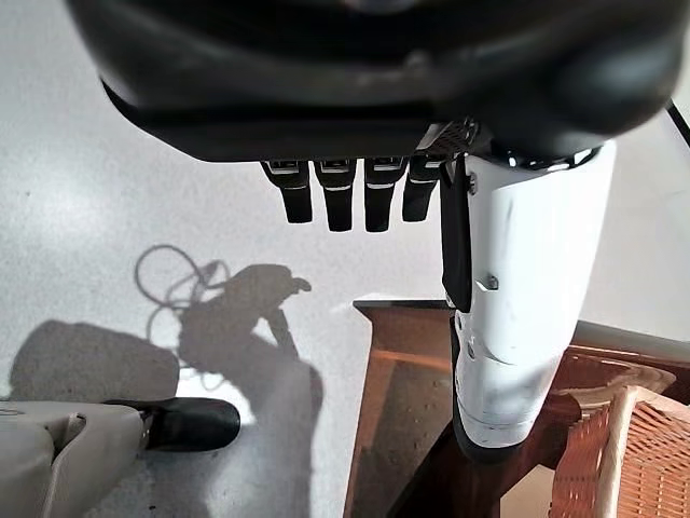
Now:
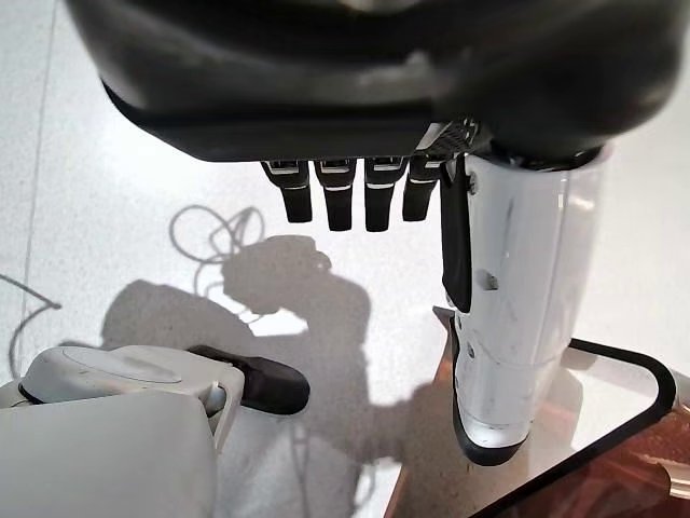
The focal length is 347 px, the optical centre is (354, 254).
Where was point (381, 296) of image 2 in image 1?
[298, 304]
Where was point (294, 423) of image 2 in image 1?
[230, 453]
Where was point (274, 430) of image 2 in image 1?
[209, 466]
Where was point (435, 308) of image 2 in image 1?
[354, 303]
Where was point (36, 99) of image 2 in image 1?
out of view
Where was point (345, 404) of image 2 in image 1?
[281, 419]
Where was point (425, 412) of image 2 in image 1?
[364, 406]
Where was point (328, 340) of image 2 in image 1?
[251, 360]
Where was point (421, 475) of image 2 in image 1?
[371, 467]
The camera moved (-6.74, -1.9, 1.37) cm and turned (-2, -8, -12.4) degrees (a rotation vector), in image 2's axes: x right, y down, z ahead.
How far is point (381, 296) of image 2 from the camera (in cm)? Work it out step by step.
Match in image 1: (298, 304)
Lens distortion: small
With the camera's turn undone = (298, 304) rotated by (2, 8, 12.4) degrees = (339, 283)
Disparity in x = 339 − 381 = -42 px
Pixels from centre = 339 − 354 = -15 px
Depth = (focal length × move right − pixels from centre × move ahead) / disparity = (347 × (-6.74) − (-15) × 1.37) / (-42) = (-2338.78 − (-20.55)) / (-42) = -2318.23 / (-42) = 55.2 cm
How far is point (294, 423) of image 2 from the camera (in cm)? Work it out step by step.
Match in image 1: (230, 453)
Lens distortion: small
With the camera's turn undone = (230, 453) rotated by (2, 8, 12.4) degrees = (248, 405)
Disparity in x = 248 − 294 = -46 px
Pixels from centre = 248 − 354 = -106 px
Depth = (focal length × move right − pixels from centre × move ahead) / disparity = (347 × (-6.74) − (-106) × 1.37) / (-46) = (-2338.78 − (-145.22)) / (-46) = -2193.56 / (-46) = 47.7 cm
